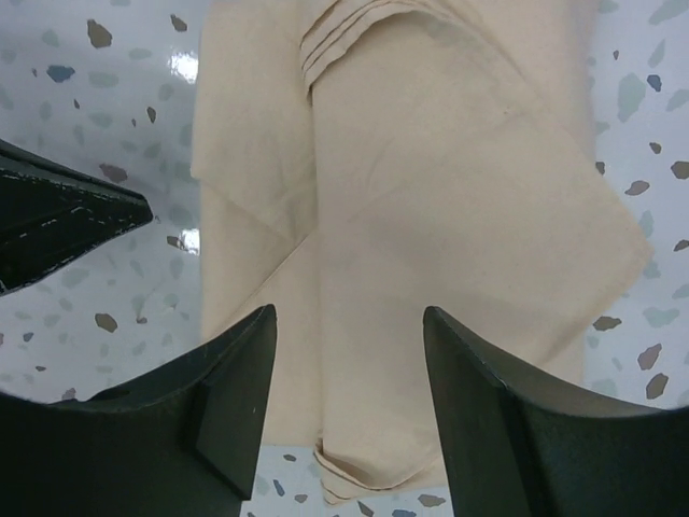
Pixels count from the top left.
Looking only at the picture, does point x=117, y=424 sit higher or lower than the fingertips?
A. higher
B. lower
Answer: B. lower
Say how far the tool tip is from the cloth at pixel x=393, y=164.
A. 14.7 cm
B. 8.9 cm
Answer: B. 8.9 cm
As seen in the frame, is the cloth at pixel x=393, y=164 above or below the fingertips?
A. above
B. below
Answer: A. above
